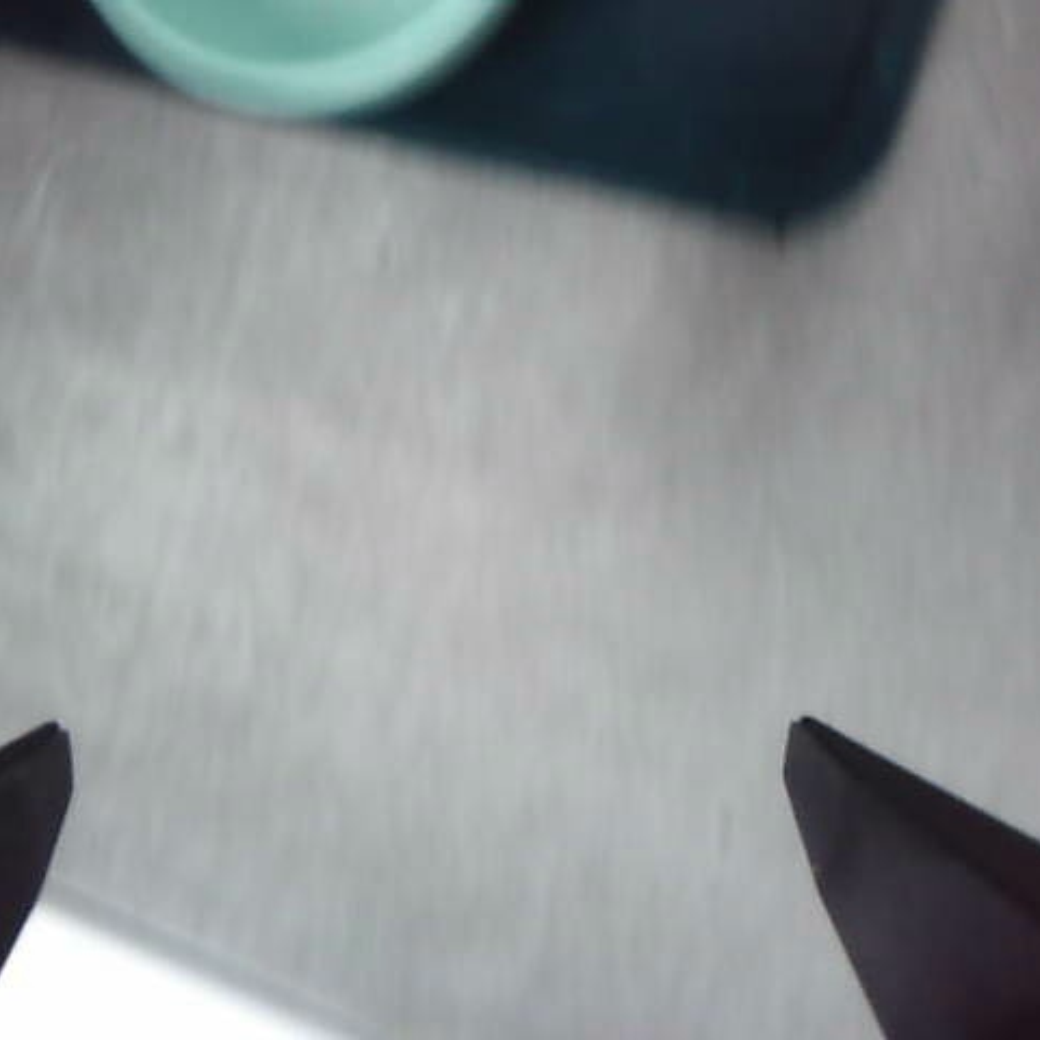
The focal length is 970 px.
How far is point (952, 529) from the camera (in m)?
0.243
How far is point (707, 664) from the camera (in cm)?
26.3
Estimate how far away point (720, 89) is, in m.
0.242
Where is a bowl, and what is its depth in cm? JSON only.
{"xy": [293, 59], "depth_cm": 22.7}
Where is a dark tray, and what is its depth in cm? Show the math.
Pixel: (737, 107)
Opposite edges: (384, 111), (900, 111)
Size in pixels = 900 − 384 = 516 px
Real size ≈ 12.8 cm
Distance = focal length × real size ÷ size in pixels = 970 × 12.8 ÷ 516 = 24.1 cm
